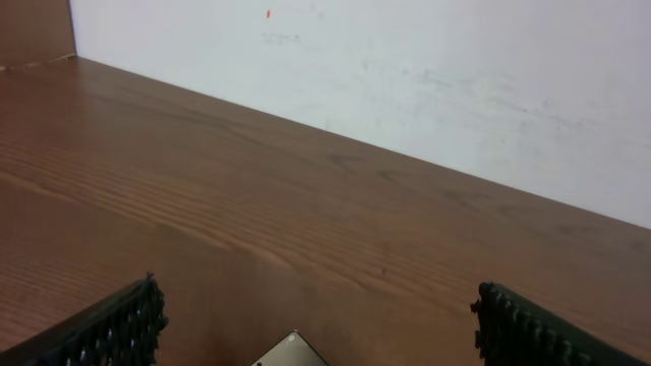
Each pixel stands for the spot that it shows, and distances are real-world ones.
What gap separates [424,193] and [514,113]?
0.22 metres

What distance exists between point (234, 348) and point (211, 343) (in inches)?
0.68

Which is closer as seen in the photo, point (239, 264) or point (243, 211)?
point (239, 264)

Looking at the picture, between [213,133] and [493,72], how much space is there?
18.06 inches

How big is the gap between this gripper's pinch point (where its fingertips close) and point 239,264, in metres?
0.23

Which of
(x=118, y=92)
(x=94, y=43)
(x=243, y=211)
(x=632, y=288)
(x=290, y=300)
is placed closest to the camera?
(x=290, y=300)

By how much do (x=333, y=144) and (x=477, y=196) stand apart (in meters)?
0.26

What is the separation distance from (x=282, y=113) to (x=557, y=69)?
465 mm

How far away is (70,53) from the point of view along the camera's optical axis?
608 mm

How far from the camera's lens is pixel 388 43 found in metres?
0.54

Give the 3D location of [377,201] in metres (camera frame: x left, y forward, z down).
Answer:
(-0.069, 0.462, 0.025)

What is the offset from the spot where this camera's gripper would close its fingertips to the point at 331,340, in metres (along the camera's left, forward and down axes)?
(-0.003, 0.172, 0.094)

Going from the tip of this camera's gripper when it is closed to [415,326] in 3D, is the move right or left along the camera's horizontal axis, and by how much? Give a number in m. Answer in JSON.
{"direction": "right", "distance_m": 0.081}

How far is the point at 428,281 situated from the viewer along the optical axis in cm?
35.6

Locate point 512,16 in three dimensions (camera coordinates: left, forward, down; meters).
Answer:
(-0.279, 0.496, -0.253)

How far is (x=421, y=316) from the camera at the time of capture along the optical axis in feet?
1.02

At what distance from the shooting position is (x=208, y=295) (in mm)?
272

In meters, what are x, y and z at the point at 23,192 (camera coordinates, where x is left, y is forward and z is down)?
(0.291, 0.312, 0.009)

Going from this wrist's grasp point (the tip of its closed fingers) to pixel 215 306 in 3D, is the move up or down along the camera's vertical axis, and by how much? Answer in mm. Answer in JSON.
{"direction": "down", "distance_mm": 66}

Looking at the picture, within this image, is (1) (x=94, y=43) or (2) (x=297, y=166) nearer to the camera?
(2) (x=297, y=166)

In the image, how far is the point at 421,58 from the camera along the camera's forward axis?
21.24 inches

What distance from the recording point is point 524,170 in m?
0.61

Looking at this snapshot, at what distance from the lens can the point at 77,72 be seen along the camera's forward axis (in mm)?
561

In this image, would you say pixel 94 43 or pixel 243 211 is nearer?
pixel 243 211

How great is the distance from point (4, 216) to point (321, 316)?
0.951 ft

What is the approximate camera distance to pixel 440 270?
0.37 meters

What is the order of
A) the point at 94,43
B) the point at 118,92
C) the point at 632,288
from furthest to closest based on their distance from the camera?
1. the point at 94,43
2. the point at 118,92
3. the point at 632,288
